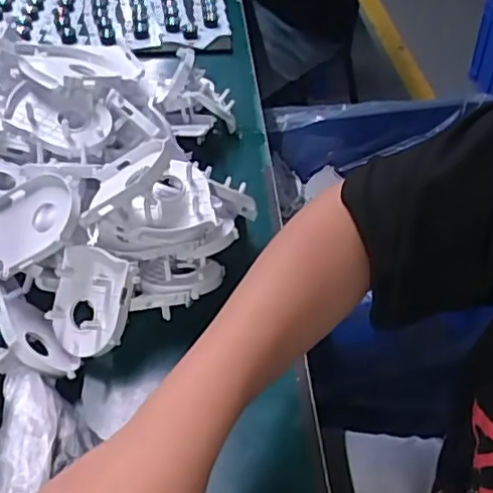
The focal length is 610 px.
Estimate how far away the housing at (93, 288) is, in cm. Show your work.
Endpoints: (105, 250), (74, 356)
Actual span ≈ 8.4 cm
Span in the image = √((105 - 74)² + (356 - 250)²) = 110 px
Distance = focal length · actual span / span in the image = 610 · 8.4 / 110 = 46.6 cm
